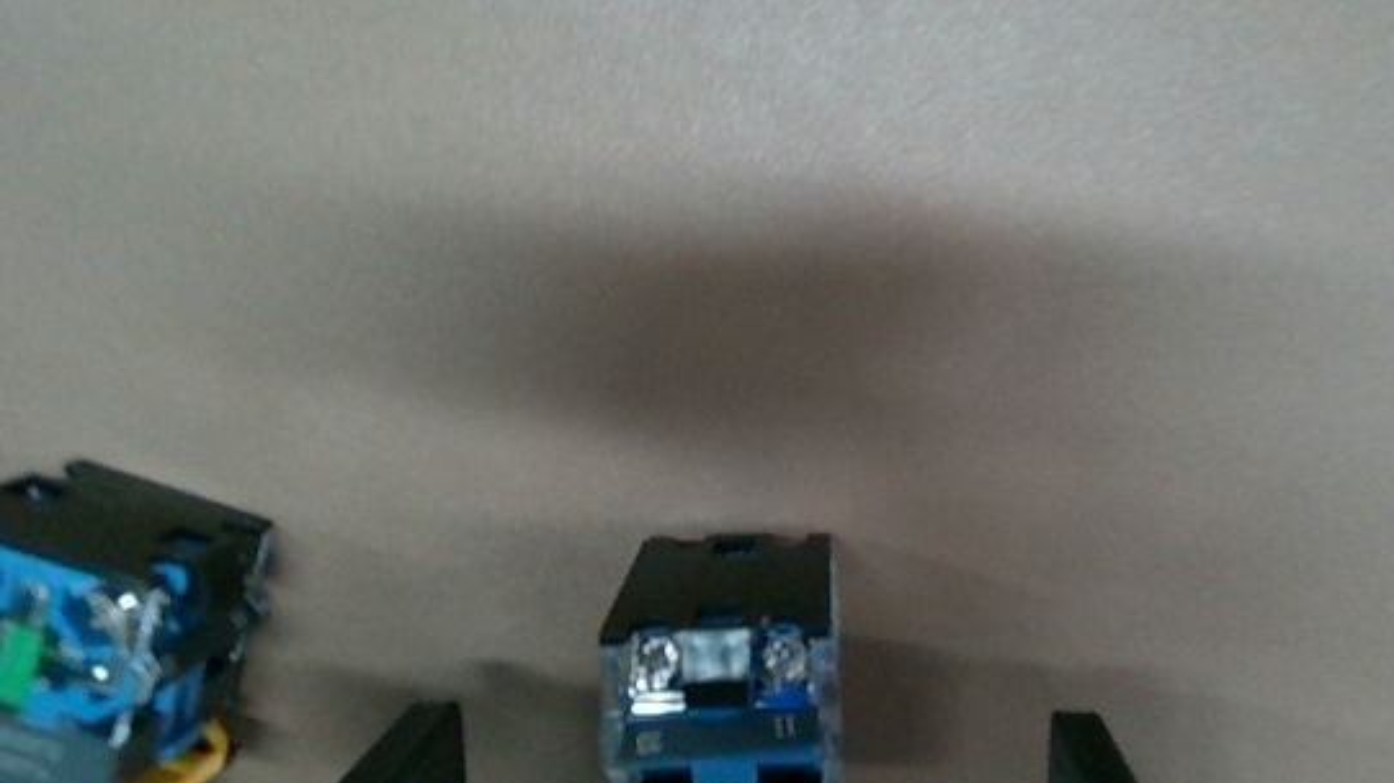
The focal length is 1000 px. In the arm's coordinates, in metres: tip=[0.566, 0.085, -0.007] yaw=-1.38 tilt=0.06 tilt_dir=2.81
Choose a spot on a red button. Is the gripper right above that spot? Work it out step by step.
Red button: pixel (725, 709)
Where the gripper would land: (765, 735)
Gap right in the picture ~ -0.002 m
Gap up in the picture ~ 0.023 m
Picture right, in the arm's axes = (cos(yaw), sin(yaw)) = (cos(-1.38), sin(-1.38)) = (0.190, -0.982)
Picture up, in the arm's axes = (-sin(yaw), cos(yaw)) = (0.982, 0.190)
Move = gap right * picture right + gap up * picture up = -0.002 * (0.190, -0.982) + 0.023 * (0.982, 0.190) = (0.022, 0.006) m
Target = tip + move = (0.566, 0.085) + (0.022, 0.006) = (0.588, 0.091) m
Distance to move = sqrt(0.022**2 + 0.006**2) = 0.023 m
Lined up (within 0.02 m)? 0.023 >= 0.02, so no
